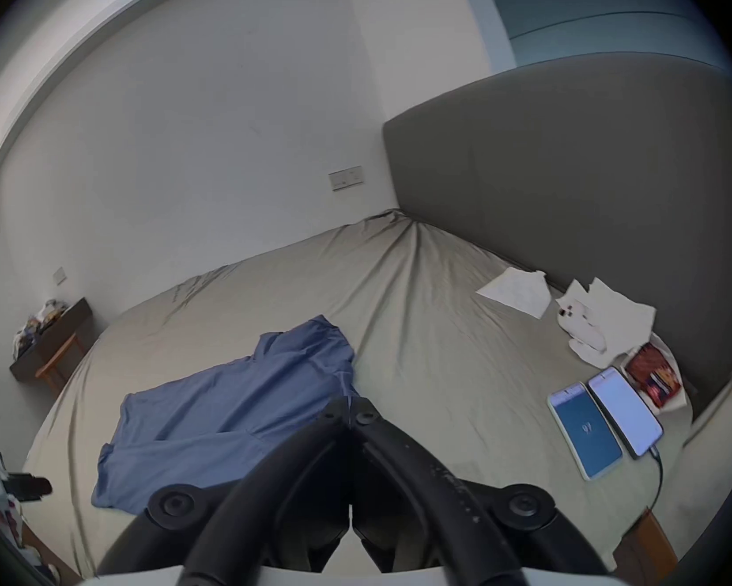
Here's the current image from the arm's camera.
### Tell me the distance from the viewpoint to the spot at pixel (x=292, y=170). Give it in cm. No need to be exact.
115

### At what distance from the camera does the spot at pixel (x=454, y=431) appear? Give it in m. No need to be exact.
0.31

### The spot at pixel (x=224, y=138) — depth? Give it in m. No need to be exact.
0.98

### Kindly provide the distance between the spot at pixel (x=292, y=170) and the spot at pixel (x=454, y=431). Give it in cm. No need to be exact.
128

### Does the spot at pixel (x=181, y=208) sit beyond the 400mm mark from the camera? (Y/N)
Y

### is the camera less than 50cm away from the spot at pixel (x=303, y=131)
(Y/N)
N

